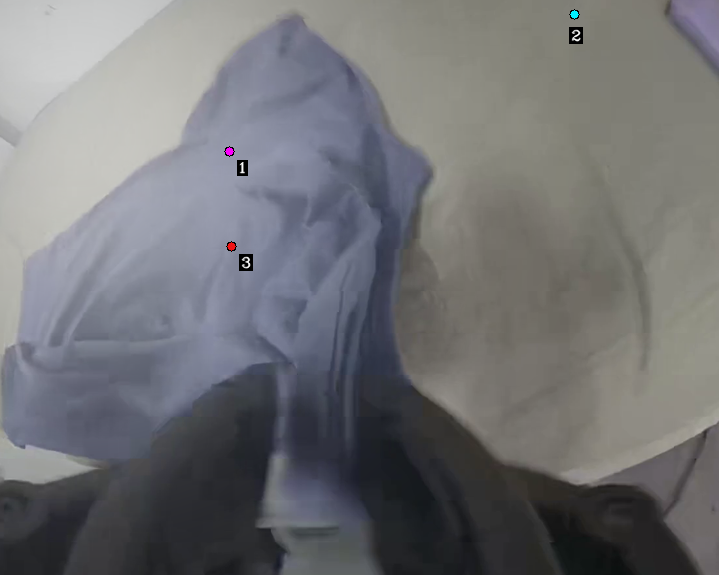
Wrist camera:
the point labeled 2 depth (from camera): 25.2 centimeters.
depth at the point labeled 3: 31.1 centimeters.
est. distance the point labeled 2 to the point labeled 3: 39.6 centimeters.
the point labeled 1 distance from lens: 35.2 centimeters.
